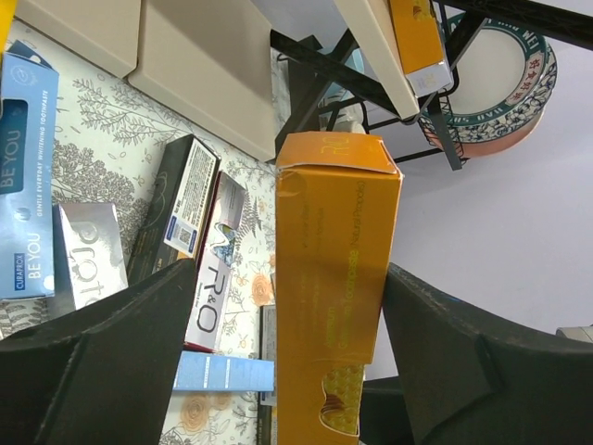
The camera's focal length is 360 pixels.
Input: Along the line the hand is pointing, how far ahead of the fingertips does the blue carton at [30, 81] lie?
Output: 14.5 cm
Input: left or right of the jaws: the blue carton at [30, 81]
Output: left
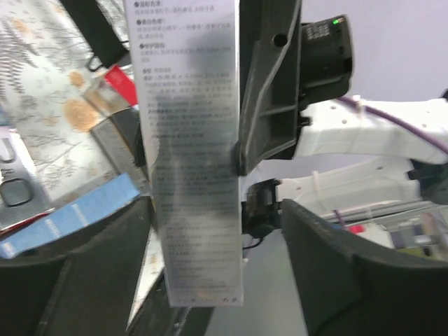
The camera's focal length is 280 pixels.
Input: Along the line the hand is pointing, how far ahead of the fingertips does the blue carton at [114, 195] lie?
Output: 10.0 cm
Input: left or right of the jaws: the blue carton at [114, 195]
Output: left
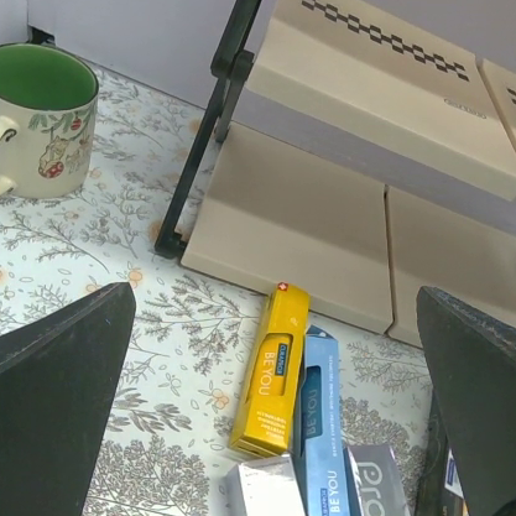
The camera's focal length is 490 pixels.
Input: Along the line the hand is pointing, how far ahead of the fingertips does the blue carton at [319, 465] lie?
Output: 2.1 cm
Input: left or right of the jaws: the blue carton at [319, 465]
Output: right
